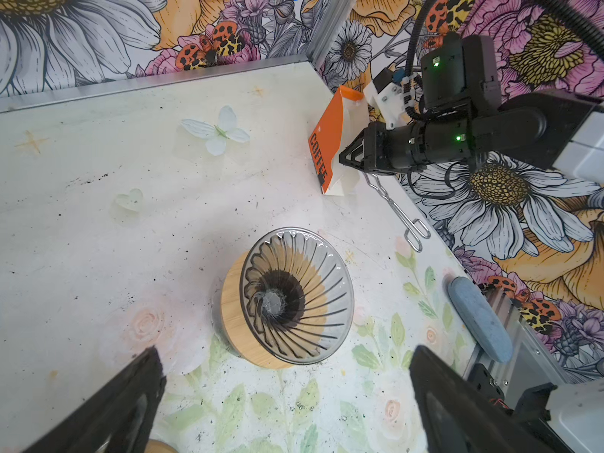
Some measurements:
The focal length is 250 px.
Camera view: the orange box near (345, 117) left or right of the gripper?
right

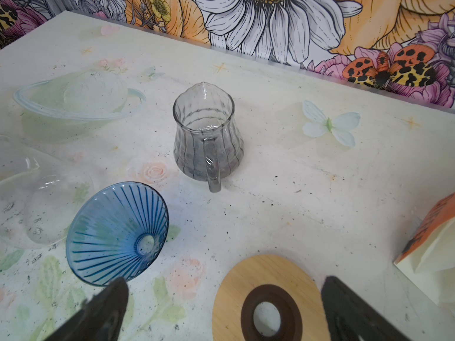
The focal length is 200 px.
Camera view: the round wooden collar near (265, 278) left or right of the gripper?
right

